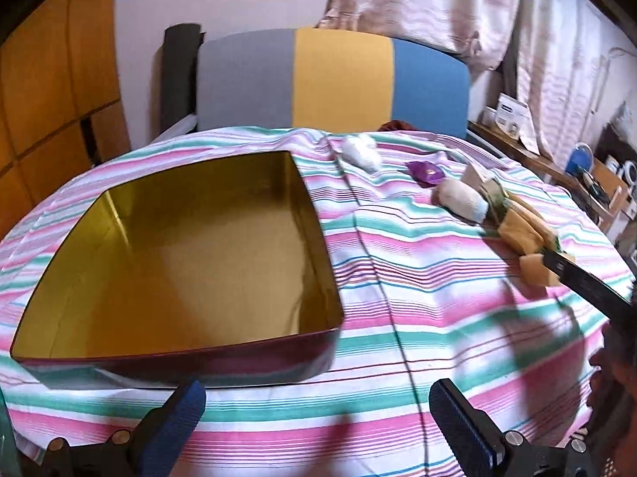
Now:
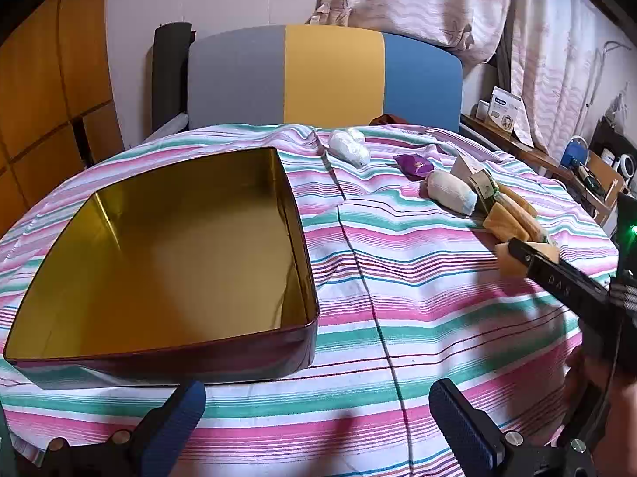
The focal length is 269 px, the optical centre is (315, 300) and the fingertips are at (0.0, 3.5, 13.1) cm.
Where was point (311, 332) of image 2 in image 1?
[333, 337]
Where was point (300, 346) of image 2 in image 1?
[324, 351]
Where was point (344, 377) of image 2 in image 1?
[363, 381]
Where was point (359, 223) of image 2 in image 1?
[374, 229]
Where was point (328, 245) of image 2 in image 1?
[344, 250]
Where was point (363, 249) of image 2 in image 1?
[380, 255]
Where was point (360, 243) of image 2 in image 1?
[375, 249]
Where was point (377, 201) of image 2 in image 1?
[391, 207]
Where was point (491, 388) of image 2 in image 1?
[504, 391]
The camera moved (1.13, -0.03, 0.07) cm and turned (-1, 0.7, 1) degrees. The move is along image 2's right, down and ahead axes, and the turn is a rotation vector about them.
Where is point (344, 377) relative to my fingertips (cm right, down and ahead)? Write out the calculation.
In image 1: (363, 381)
Lens distortion: too large to triangulate
Depth by eye ≈ 17.2 cm
Right of the camera ≈ 1.9 cm
Down from the camera ≈ 5.1 cm
Offset = (right, down, depth) - fingertips = (1.9, 5.1, 17.2) - (0.0, 3.5, 13.1) = (1.9, 1.6, 4.1) cm
Between the fingers? no
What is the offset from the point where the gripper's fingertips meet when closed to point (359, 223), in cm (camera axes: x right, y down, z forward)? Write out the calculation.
In image 1: (374, 229)
Lens distortion: small
Without the rotation = (374, 229) rotated by (1, -0.7, -1) degrees = (370, 223)
Shift in x = 370 - 359 = 11 px
Pixels from centre = 370 - 315 = 55 px
Depth = (focal length × move right - pixels from centre × move ahead) / shift = (269 × 1.13 - 55 × 0.07) / 11 = (303.97 - 3.85) / 11 = 300.12 / 11 = 27.3 cm
Right of the camera ≈ 4.6 cm
Down from the camera ≈ -8.2 cm
Offset = (right, down, depth) - fingertips = (4.6, -8.2, 27.3) - (0.0, 3.5, 13.1) = (4.6, -11.7, 14.2) cm
Between the fingers? no
